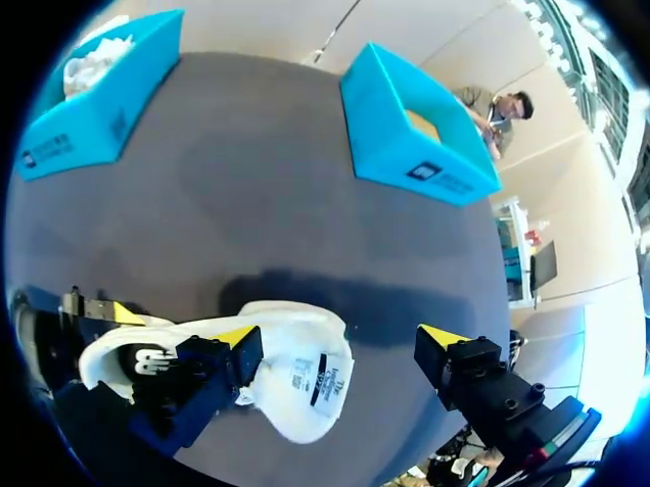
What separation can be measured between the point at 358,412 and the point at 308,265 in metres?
0.245

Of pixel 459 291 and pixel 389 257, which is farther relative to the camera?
pixel 459 291

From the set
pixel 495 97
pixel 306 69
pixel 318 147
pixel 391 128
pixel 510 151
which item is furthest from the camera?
pixel 510 151

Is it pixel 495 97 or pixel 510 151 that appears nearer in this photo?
pixel 495 97

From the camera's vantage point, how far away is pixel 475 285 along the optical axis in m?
0.463

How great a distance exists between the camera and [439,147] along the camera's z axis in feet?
0.882

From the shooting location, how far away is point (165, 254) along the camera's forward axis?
21.0 cm

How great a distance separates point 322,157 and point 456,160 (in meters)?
0.232

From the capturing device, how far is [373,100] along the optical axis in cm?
30.3

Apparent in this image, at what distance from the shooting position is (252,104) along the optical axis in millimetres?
310

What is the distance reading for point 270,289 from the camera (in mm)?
258

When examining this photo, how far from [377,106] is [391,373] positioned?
443mm

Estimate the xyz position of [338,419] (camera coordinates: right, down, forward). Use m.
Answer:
(0.015, 0.261, 0.241)

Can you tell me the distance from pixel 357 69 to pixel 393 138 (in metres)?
0.243

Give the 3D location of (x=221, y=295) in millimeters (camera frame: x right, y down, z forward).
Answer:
(-125, 61, 231)

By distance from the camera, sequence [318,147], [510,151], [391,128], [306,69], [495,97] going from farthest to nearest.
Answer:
[510,151]
[495,97]
[306,69]
[318,147]
[391,128]

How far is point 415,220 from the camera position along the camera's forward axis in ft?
1.325

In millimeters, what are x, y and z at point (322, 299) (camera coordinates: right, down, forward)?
(-4, 76, 283)

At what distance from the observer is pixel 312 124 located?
0.352 metres

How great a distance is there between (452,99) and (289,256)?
625 millimetres

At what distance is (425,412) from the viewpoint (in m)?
0.302

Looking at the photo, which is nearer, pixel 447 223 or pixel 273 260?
pixel 273 260

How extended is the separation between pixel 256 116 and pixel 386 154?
0.226 m
